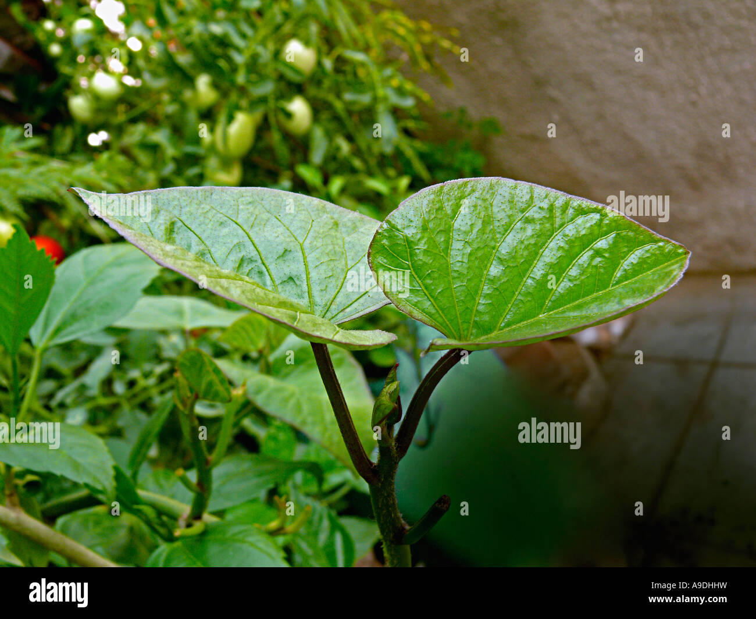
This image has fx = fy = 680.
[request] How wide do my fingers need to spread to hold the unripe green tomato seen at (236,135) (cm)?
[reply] around 4.0 cm
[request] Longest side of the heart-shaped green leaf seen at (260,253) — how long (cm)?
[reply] around 8.0 cm
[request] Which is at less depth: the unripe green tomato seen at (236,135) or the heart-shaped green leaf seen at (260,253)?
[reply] the heart-shaped green leaf
